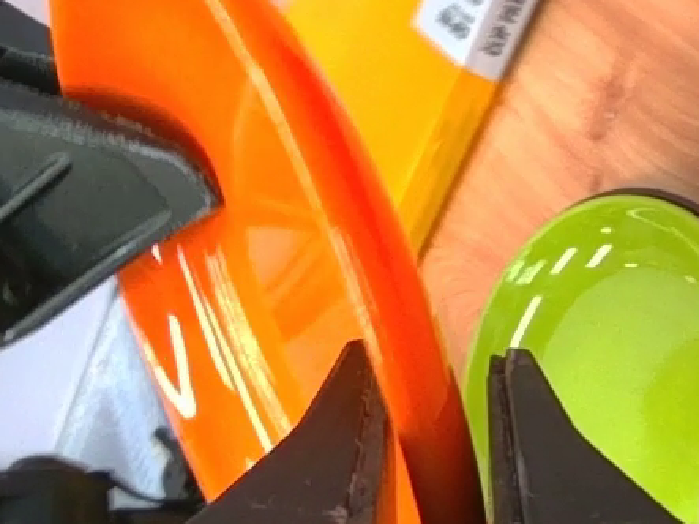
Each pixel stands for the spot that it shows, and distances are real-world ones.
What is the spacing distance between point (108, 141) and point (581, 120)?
9.71 inches

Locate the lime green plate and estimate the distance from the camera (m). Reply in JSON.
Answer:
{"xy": [636, 354], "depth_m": 0.347}

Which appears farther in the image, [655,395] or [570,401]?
[570,401]

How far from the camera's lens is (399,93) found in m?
0.493

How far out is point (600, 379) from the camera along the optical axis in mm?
361

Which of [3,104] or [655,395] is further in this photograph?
[655,395]

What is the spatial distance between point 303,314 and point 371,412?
0.090 m

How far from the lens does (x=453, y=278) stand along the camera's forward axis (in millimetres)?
462

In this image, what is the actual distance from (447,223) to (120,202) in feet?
0.900

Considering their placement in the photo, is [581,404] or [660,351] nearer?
[660,351]

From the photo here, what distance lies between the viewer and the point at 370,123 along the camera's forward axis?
0.518m

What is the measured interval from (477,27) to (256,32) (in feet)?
1.091

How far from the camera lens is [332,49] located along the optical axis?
567 mm

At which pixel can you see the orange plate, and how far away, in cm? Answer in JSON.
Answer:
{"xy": [240, 223], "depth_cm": 20.5}

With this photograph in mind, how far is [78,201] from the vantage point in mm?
219

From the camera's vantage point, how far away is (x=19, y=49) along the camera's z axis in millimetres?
225

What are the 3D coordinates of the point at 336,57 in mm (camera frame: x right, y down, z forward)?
(-6, -112, 562)

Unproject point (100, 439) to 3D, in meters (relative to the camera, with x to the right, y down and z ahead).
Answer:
(-0.195, 0.140, 0.833)

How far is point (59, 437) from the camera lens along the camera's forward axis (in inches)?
36.35
